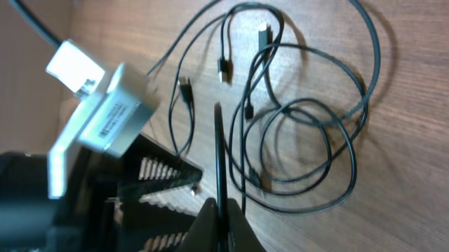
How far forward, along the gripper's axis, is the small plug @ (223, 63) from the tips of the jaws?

About 22.3 centimetres along the axis.

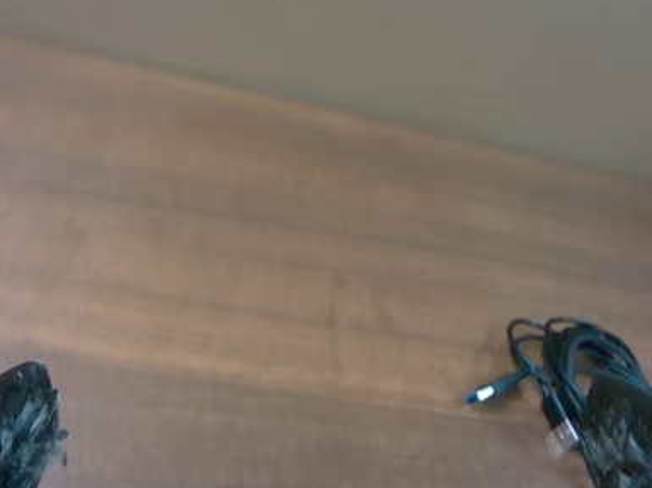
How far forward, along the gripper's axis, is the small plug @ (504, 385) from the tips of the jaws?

About 17.3 centimetres along the axis.

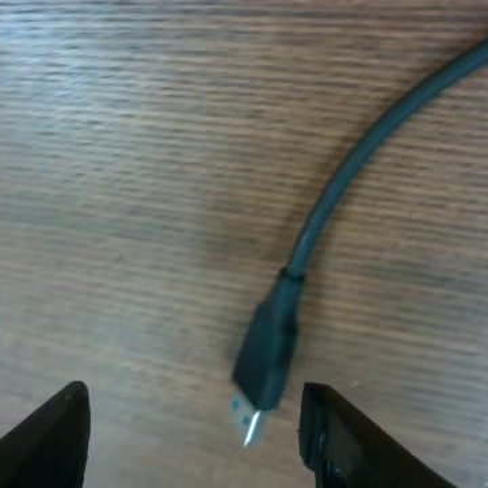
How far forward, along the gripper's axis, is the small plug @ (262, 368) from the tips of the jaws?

About 2.3 centimetres along the axis.

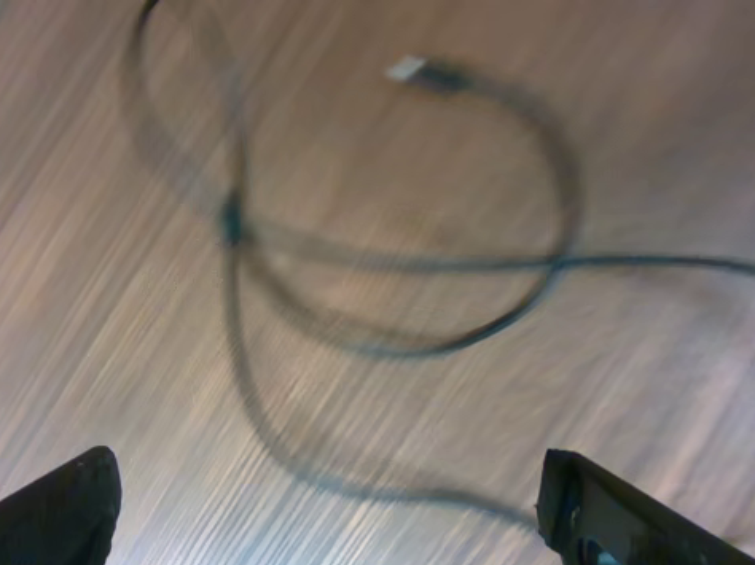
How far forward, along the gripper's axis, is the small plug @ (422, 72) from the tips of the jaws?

About 19.9 centimetres along the axis.

